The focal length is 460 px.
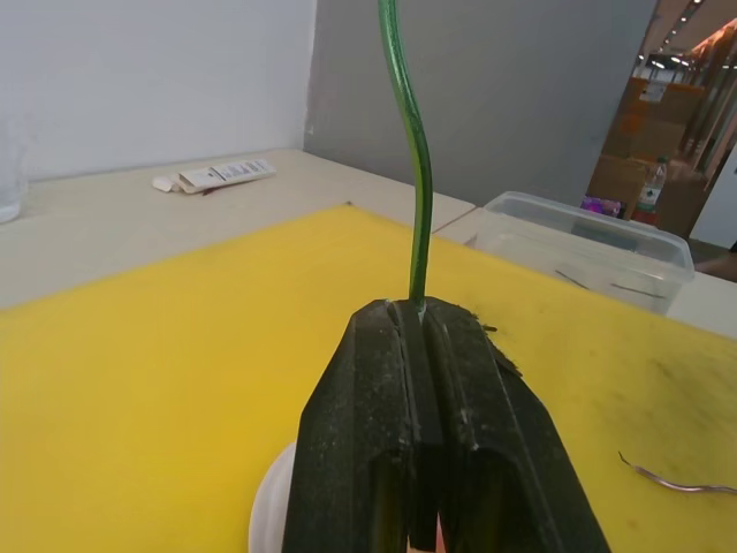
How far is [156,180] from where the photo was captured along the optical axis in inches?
19.89

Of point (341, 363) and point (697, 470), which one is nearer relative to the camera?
point (341, 363)

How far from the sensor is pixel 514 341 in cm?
31.8

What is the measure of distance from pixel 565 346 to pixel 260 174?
428mm

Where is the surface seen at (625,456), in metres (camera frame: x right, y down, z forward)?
(0.131, 0.092, 0.232)

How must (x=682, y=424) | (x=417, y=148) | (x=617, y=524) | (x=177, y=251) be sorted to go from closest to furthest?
1. (x=417, y=148)
2. (x=617, y=524)
3. (x=682, y=424)
4. (x=177, y=251)

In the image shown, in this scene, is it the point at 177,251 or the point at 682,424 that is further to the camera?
the point at 177,251

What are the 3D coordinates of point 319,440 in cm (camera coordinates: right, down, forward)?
(-0.7, 2.1, 5.9)

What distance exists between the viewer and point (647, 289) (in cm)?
41.7

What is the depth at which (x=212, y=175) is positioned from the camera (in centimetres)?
53.1

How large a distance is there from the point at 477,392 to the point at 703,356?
37.5 cm

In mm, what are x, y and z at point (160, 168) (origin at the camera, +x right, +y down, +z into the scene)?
(-268, -139, 575)

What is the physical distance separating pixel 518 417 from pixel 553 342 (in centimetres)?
29.0

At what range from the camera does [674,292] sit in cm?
40.7

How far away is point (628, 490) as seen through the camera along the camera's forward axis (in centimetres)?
21.1

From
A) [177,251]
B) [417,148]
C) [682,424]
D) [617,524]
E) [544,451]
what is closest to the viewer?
[544,451]

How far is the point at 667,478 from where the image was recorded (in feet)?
0.73

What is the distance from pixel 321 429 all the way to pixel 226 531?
13.4cm

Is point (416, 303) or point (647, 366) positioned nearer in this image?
point (416, 303)

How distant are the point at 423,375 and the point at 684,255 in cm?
49.0

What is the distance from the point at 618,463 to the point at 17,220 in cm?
46.9

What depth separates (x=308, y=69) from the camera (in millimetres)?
785

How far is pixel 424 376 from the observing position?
0.07m
